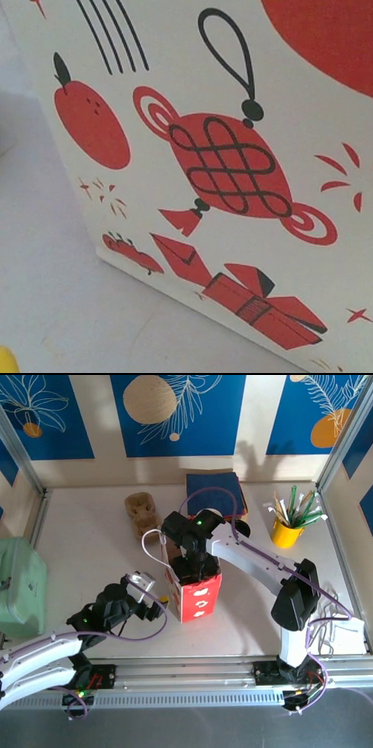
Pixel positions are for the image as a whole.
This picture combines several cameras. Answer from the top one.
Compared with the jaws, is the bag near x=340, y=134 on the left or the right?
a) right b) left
a
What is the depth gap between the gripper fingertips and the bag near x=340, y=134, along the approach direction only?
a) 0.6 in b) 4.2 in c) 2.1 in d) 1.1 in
d
